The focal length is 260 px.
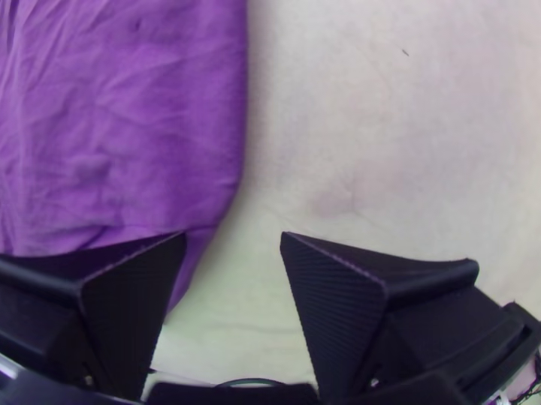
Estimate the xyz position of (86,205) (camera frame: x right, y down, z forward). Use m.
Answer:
(-0.117, 0.005, 0.135)

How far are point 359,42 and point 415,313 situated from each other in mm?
101

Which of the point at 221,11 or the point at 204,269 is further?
the point at 204,269

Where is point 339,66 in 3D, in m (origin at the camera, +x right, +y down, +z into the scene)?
(0.031, -0.056, 0.096)

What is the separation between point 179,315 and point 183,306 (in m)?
0.016

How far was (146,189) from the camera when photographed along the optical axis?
4.38 inches

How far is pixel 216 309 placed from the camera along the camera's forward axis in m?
0.175

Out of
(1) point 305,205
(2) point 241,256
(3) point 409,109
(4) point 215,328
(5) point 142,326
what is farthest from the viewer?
(4) point 215,328

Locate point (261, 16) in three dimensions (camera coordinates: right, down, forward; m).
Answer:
(-0.001, -0.079, 0.090)

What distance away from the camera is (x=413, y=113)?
9.9cm

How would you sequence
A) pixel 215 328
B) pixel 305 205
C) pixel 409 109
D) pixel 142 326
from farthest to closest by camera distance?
pixel 215 328 → pixel 305 205 → pixel 409 109 → pixel 142 326

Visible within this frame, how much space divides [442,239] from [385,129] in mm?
75

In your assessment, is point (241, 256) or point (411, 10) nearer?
point (411, 10)

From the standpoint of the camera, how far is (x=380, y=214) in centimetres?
12.3

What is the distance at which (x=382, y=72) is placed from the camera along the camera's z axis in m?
0.094

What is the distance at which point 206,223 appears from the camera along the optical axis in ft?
0.384

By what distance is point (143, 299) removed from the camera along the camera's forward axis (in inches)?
2.66

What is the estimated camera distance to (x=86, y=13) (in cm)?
8.6

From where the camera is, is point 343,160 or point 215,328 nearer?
point 343,160

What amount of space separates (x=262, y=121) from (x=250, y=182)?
1.21 inches

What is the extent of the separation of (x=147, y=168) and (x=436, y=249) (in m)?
0.161

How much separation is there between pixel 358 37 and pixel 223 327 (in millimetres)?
206

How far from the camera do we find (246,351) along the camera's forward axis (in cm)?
19.7
